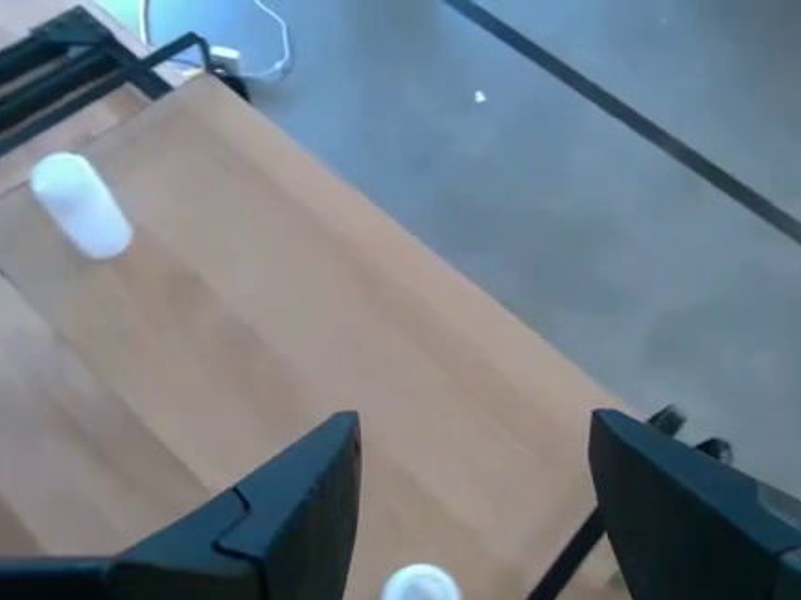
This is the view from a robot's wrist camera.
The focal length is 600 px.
Query: If the gripper moved a little to the right in this view, would it get closer to the white blob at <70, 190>?
a. yes
b. no
Result: b
Query: If this photo were printed and then turned round through a full circle, which side would the white blob be on, right or left?
a. left
b. right
Result: a
Query: A horizontal line sweeps down the photo from the top edge. Which of the white blob or the white cap at <422, 595> does it touch first?
a. the white cap
b. the white blob
Result: b
